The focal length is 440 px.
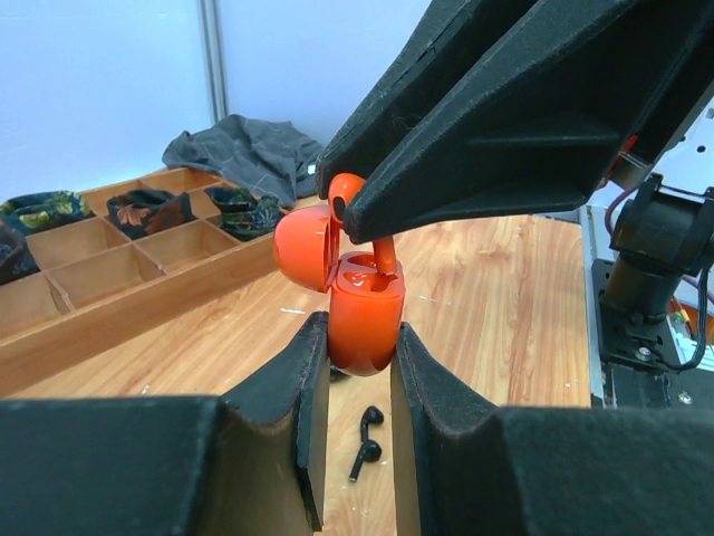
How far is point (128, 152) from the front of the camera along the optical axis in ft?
2.435

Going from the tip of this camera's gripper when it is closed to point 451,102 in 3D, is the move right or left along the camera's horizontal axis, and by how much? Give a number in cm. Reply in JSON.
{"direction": "right", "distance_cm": 2.1}

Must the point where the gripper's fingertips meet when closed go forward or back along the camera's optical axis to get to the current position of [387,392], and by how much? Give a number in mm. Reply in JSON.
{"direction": "forward", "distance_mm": 225}

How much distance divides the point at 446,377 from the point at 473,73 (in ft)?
0.231

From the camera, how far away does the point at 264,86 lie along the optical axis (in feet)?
2.808

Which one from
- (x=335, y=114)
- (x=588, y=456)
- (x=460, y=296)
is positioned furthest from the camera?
(x=335, y=114)

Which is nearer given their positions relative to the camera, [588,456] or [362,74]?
[588,456]

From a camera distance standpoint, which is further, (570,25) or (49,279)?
(49,279)

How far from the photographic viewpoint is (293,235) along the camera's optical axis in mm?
115

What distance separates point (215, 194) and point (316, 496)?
1.427 feet

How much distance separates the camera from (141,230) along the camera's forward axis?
1.563 feet

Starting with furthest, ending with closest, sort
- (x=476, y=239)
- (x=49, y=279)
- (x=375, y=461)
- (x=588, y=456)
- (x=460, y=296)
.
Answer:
(x=476, y=239) → (x=460, y=296) → (x=49, y=279) → (x=375, y=461) → (x=588, y=456)

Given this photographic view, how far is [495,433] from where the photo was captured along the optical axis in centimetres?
4.0

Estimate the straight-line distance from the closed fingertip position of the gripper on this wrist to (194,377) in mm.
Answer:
279

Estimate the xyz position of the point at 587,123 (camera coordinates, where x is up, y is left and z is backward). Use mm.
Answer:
(41, -62, -120)

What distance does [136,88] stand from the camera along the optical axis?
28.58 inches

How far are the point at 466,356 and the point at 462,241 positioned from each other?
232 mm

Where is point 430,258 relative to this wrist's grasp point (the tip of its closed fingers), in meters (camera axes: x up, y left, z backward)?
(0.036, -0.087, -0.419)

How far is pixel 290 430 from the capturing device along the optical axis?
0.067 m

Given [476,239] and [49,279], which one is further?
[476,239]

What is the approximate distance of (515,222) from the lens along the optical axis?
67.2 cm

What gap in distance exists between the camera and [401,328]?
0.129 meters

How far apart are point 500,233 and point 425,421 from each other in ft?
1.986

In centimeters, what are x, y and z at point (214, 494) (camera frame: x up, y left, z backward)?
(-2.1, 1.4, -4.1)

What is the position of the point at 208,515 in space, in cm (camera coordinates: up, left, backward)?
(-2.2, 1.4, -3.9)

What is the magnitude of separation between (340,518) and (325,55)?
747 millimetres

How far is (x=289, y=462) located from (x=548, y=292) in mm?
505
